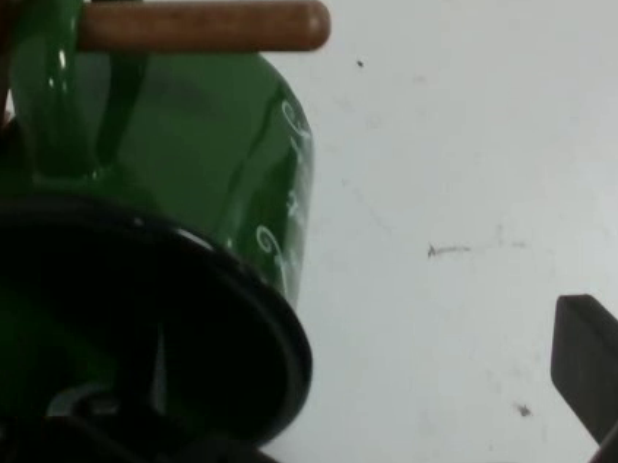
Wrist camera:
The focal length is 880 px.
I'd like to know the distance between the peg at pixel (205, 25) and the mug at pixel (176, 170). In centimeters, please. Tell me briefly.
Answer:
Close to 3 centimetres.
Figure out the length of the peg. In centimeters, please. Tell me briefly.
Answer:
Maybe 5 centimetres.
depth of the peg
In centimeters, please. Answer in a sentence.
Answer:
Its depth is about 16 centimetres.
What's the depth to the mug, in centimeters? Tell me briefly.
Answer:
About 17 centimetres.
